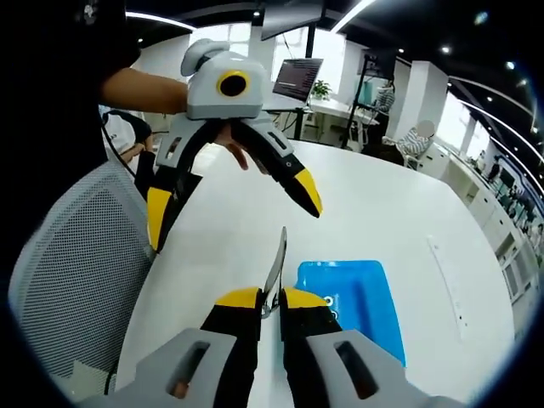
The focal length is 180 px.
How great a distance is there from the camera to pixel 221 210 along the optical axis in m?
0.334

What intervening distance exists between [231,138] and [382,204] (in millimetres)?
405

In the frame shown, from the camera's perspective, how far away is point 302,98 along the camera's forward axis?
0.679 metres

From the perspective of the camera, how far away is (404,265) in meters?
0.269

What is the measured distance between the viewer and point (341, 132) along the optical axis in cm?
247.4

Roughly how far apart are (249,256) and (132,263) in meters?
0.197

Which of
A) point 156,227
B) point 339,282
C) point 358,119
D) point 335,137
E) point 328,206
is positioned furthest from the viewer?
point 335,137

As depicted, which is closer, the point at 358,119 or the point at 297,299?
the point at 297,299

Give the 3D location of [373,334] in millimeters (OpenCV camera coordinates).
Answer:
(135, 171, 169)

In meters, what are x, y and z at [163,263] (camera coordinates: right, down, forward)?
(-0.169, 0.085, 0.231)

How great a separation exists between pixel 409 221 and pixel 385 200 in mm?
93

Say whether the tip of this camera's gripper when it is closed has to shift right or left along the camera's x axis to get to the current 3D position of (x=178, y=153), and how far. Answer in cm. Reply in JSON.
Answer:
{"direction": "left", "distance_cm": 8.8}

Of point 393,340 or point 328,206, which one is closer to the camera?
point 393,340

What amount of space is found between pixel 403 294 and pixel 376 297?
0.089m

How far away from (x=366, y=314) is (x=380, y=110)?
6.476 feet

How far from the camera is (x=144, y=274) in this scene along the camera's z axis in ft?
0.757

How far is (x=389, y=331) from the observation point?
0.145m

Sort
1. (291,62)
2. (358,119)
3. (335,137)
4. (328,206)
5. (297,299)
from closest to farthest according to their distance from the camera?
(297,299)
(328,206)
(291,62)
(358,119)
(335,137)

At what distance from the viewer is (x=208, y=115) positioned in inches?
5.89

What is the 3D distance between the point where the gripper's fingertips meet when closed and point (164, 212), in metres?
0.109

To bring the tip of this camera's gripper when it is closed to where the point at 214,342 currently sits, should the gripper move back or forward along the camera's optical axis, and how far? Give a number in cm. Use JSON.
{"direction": "back", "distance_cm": 7.7}

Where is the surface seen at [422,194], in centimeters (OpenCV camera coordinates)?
(56.2, -5.1, 50.2)

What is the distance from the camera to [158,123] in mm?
2754

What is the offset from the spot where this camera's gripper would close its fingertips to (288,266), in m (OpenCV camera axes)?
(0.019, 0.026, 0.134)

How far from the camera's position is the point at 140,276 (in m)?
0.222

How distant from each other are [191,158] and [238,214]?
18.4 centimetres
